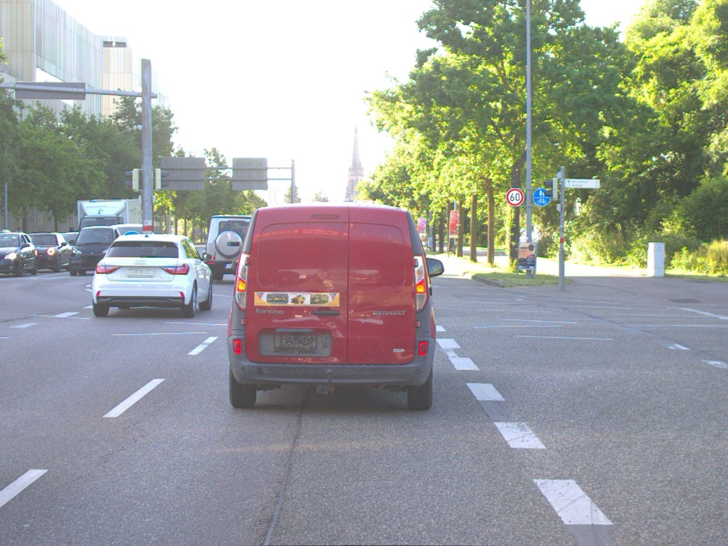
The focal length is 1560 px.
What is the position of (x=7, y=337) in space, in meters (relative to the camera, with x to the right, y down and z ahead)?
(-4.60, 0.83, 20.10)

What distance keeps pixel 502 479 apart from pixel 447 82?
45.9 m

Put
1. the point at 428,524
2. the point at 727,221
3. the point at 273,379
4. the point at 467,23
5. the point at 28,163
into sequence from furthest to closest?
the point at 28,163 > the point at 727,221 > the point at 467,23 > the point at 273,379 > the point at 428,524

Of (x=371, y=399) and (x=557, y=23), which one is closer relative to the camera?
(x=371, y=399)

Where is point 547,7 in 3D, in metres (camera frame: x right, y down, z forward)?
(6.39, -9.17, 54.27)

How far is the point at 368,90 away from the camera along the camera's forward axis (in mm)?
64163

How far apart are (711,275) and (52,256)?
2258 centimetres

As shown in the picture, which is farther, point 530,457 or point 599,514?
point 530,457

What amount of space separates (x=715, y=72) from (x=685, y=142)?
208 inches

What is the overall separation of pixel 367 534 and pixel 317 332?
4.69m

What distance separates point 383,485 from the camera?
30.8ft

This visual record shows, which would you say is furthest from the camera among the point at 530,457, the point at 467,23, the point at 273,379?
the point at 467,23

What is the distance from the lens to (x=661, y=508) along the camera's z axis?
8.68 metres

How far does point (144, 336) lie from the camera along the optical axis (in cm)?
2082

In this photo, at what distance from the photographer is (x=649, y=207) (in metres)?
72.4

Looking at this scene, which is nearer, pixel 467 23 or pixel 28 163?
pixel 467 23

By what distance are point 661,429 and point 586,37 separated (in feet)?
140

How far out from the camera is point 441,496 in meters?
9.05

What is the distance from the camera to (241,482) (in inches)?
374

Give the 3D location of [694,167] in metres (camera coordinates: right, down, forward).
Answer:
(15.48, -4.89, 73.03)

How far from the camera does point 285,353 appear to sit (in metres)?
12.5

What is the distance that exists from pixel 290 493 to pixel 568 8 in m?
49.4

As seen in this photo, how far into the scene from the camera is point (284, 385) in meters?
12.4
